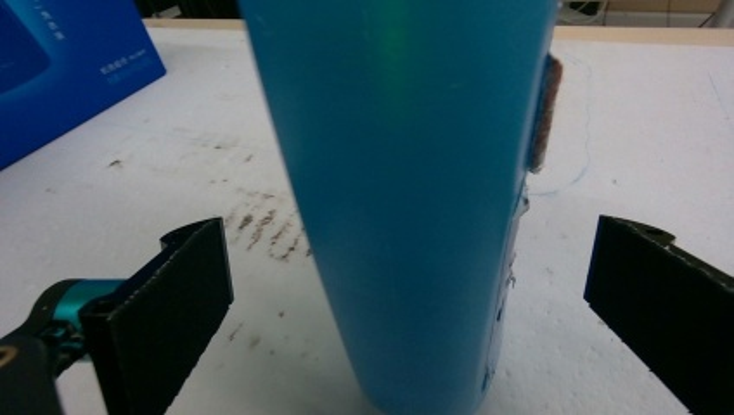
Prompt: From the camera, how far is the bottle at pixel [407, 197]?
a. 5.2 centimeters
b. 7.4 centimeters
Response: a. 5.2 centimeters

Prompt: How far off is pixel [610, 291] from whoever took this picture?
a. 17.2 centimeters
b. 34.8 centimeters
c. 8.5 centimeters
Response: c. 8.5 centimeters

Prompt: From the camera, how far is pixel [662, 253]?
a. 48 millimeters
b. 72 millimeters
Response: b. 72 millimeters

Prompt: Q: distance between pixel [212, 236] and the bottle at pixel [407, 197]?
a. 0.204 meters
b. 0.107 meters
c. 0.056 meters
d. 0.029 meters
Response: c. 0.056 meters

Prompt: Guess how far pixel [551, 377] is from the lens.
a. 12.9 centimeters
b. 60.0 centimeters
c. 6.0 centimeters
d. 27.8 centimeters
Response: a. 12.9 centimeters

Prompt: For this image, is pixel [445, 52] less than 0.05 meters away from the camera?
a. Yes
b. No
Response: a. Yes

